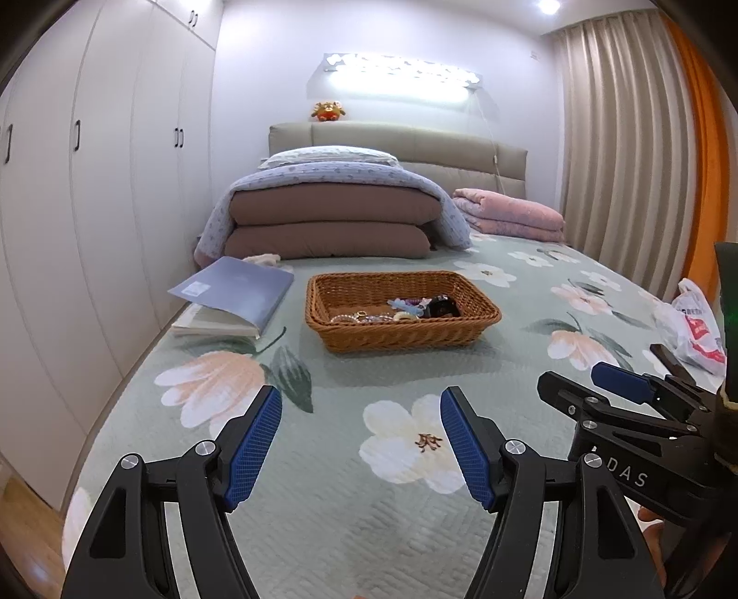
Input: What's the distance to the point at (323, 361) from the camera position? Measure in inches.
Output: 15.4 in
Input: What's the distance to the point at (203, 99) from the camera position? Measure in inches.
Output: 52.6 in
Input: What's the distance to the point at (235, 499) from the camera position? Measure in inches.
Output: 2.6 in
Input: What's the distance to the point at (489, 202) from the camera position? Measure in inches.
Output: 51.3 in
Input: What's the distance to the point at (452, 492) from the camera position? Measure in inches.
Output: 8.5 in
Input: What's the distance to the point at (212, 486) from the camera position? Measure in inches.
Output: 2.5 in
